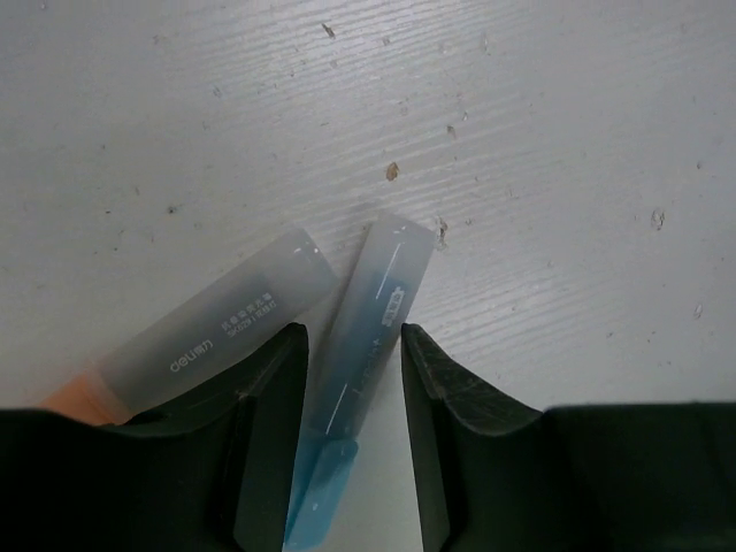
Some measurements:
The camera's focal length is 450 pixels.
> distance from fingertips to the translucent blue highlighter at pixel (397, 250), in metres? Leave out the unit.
0.031
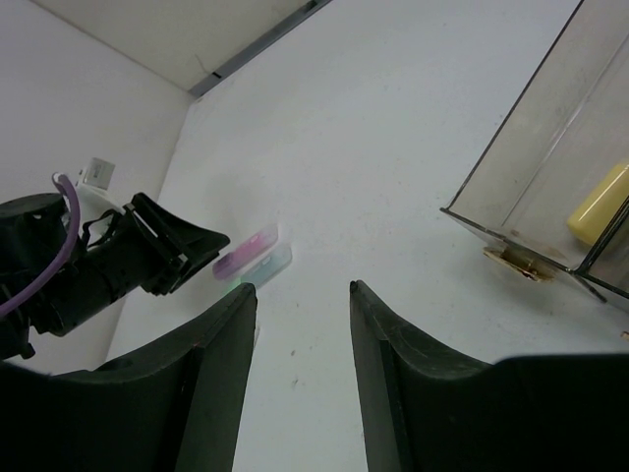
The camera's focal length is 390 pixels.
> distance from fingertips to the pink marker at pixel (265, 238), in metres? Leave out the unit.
0.324
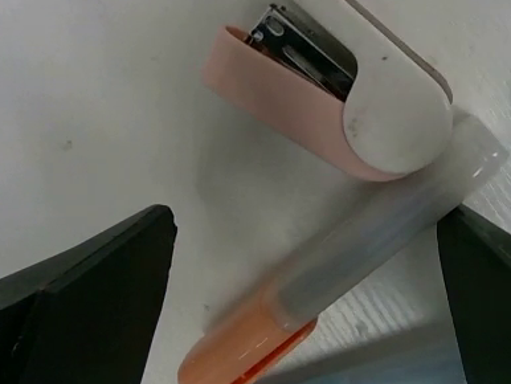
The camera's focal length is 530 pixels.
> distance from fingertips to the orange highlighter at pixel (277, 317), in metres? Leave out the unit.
0.031
